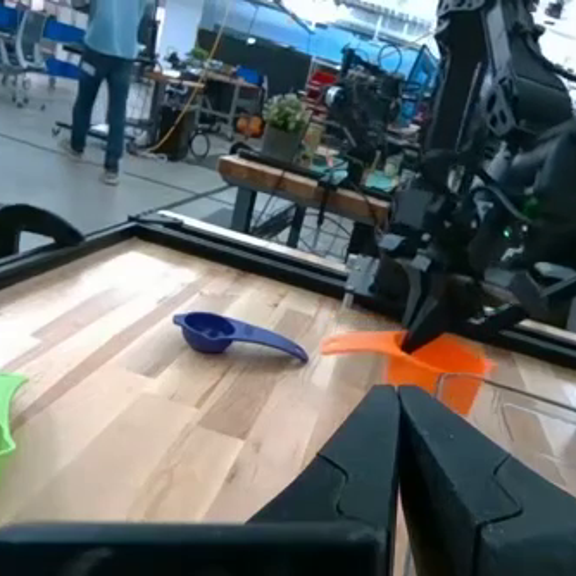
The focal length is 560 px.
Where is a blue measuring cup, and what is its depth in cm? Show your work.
Location: (214, 330)
Opposite edges: (182, 330), (291, 340)
Apparent size = √((291 − 182)² + (340 − 330)²) = 109 px
Real size ≈ 10.6 cm
Depth = focal length × real size / apparent size = 560 × 10.6 / 109 = 54.5 cm
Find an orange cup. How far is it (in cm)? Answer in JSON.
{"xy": [444, 356], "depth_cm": 52.3}
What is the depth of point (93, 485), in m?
0.332
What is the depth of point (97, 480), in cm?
33.8
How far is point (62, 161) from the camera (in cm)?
463.2
